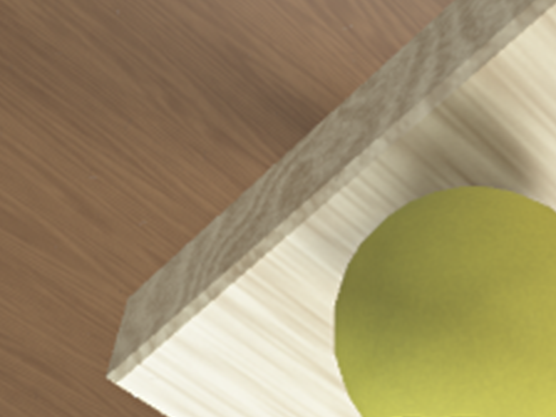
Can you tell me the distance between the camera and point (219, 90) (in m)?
1.11

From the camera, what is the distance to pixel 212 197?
1.20 metres

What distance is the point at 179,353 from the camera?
0.629 feet

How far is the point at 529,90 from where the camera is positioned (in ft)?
0.51

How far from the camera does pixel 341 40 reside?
106.7 centimetres

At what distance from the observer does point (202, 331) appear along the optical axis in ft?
0.62
